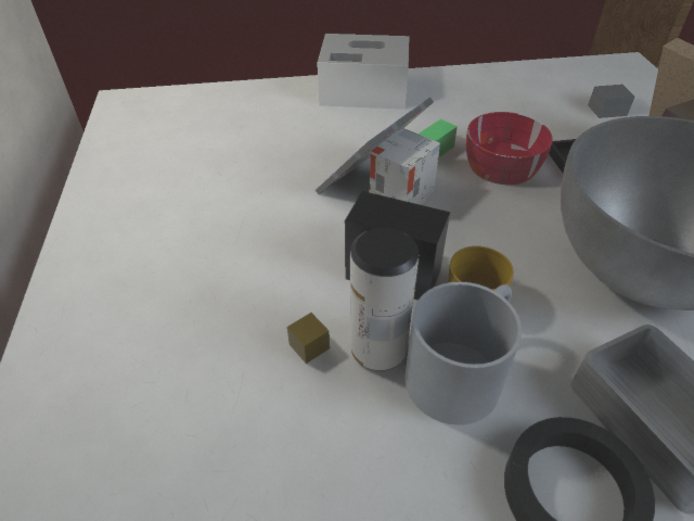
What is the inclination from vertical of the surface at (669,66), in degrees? 17
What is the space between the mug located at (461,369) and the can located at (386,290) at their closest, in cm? 0.5
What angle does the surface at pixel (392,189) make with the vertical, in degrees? 0
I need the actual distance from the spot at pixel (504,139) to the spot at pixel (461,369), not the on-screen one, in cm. 44.0
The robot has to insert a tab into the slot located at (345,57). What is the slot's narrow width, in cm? 2.5
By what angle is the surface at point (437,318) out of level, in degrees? 90
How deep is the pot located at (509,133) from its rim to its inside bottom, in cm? 4.1
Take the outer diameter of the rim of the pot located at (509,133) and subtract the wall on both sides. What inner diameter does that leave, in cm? 10.1
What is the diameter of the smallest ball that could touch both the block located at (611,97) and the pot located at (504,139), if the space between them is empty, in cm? 14.7
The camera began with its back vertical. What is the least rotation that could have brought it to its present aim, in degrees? 45
